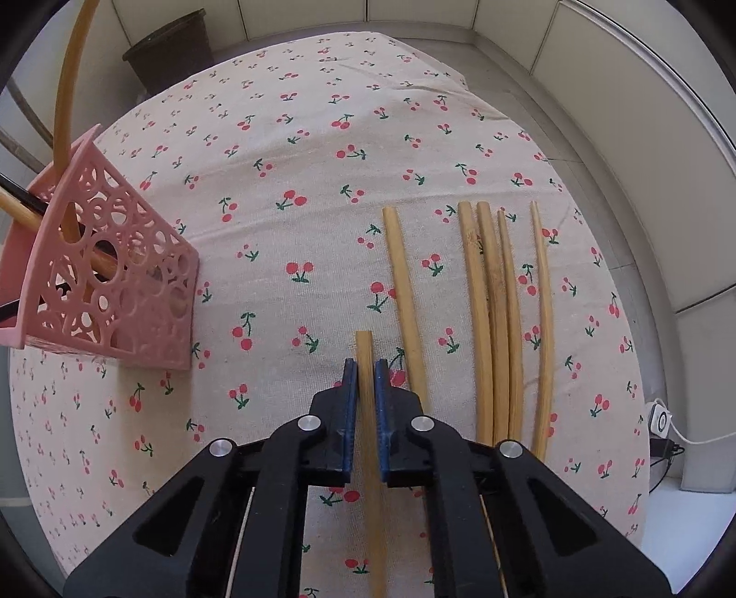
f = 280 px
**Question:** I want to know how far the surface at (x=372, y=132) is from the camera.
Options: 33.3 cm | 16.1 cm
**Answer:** 16.1 cm

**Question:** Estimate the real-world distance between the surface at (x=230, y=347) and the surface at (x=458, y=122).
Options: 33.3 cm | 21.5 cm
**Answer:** 21.5 cm

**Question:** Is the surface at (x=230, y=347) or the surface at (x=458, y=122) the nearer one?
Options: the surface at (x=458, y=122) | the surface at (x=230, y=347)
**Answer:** the surface at (x=230, y=347)

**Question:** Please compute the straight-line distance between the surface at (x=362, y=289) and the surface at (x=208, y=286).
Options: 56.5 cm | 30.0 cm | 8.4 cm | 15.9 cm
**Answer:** 8.4 cm

